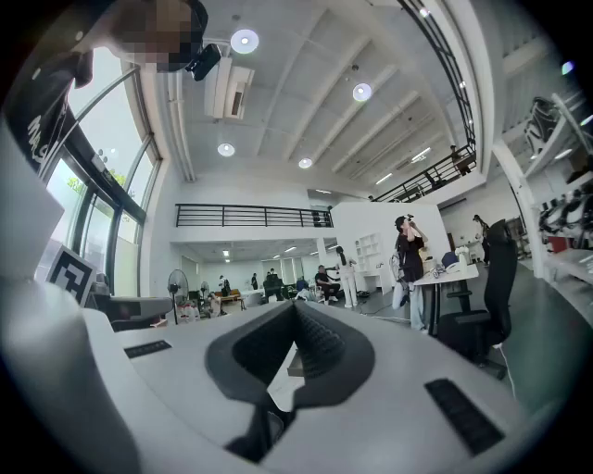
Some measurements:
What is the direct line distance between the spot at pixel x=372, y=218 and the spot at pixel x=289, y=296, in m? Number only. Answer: 3.595
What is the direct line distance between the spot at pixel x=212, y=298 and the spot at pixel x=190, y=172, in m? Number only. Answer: 4.458
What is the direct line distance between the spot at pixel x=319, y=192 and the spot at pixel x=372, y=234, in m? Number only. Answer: 4.216
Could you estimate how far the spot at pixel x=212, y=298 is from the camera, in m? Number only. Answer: 4.263
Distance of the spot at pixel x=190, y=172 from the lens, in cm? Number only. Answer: 381.2
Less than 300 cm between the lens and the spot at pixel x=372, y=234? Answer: Nope.
